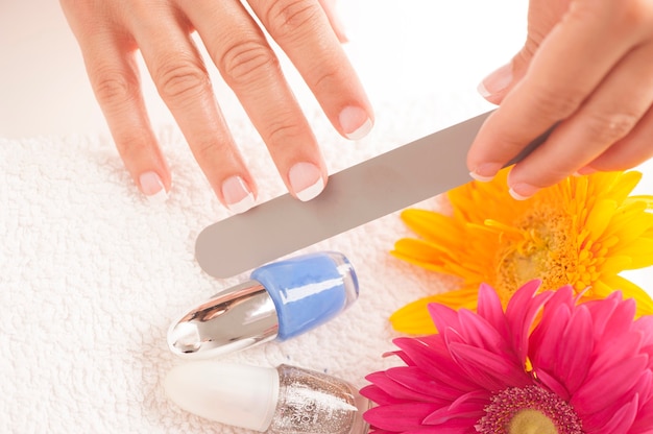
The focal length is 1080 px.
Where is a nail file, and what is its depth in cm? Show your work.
Location: (342, 202)
Edges: (198, 262), (546, 134)
Size in the image = sqrt((546 - 198)**2 + (262 - 134)**2) = 371 px
True size ~ 12.2 cm
Depth = focal length * true size / size in the image = 1080 * 12.2 / 371 = 35.5 cm
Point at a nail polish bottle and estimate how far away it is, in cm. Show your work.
Location: (268, 306)
Edges: (168, 343), (354, 272)
Size in the image = sqrt((354 - 168)**2 + (343 - 272)**2) = 199 px
True size ~ 6.8 cm
Depth = focal length * true size / size in the image = 1080 * 6.8 / 199 = 36.9 cm
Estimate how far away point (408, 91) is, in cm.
44.3
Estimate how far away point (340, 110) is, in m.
0.367
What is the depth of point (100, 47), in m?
0.410
